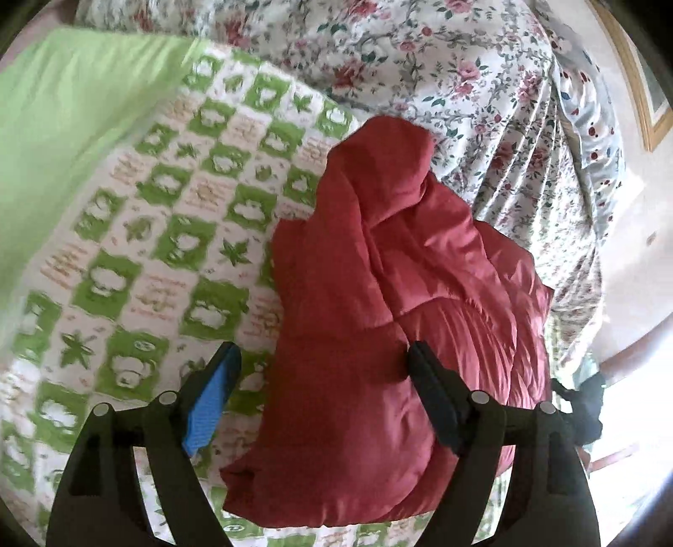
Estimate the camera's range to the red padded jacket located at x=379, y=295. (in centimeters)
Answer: 12.3 cm
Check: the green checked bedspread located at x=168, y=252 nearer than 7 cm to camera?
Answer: No
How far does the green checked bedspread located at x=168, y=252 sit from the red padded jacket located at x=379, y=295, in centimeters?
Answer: 14.6 cm
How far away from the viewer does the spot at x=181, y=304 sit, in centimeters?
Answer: 15.4 cm
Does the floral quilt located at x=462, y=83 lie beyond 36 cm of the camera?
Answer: No
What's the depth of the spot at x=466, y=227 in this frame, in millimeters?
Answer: 184 mm
